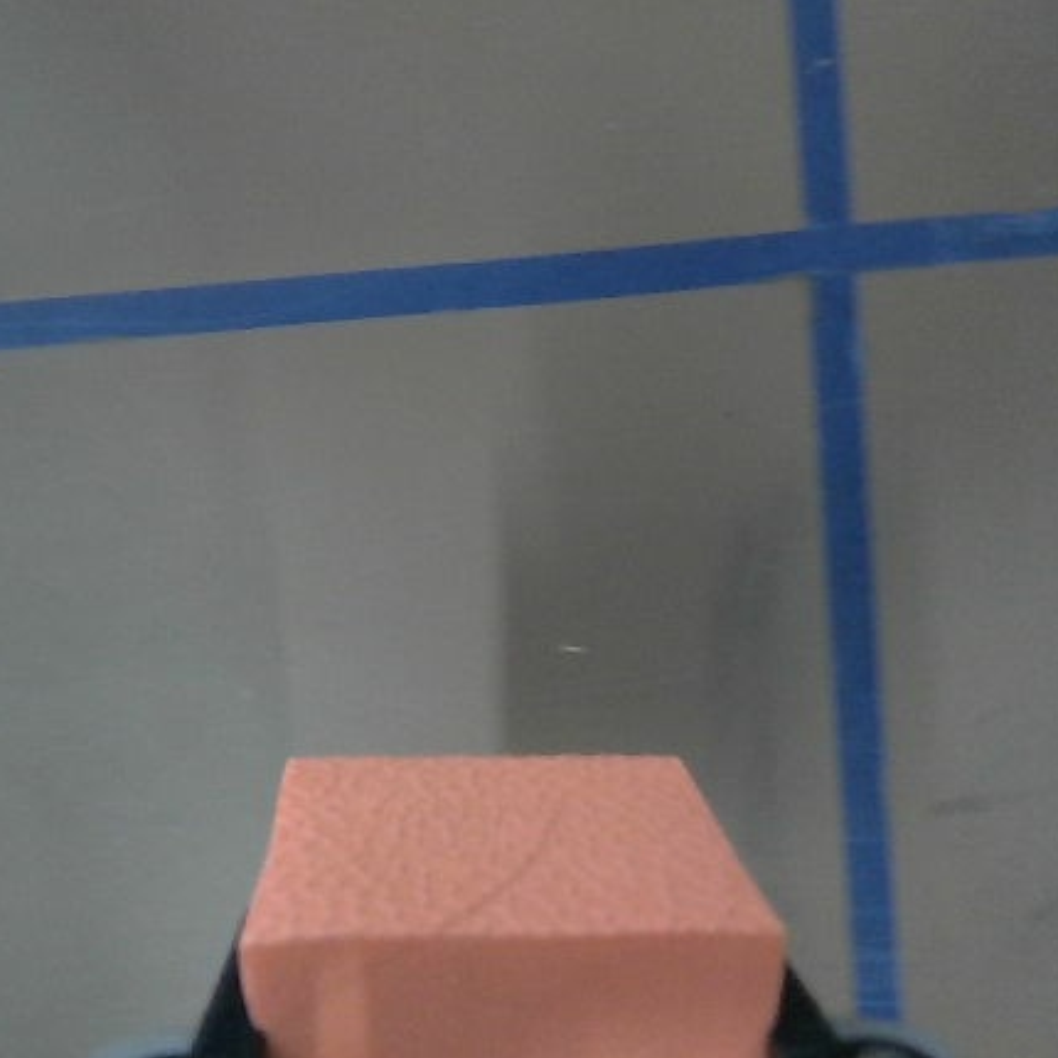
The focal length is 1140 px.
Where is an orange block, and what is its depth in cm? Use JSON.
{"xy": [493, 946], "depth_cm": 11.9}
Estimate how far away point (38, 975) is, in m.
0.26
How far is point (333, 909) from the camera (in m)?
0.12
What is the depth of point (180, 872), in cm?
25.7
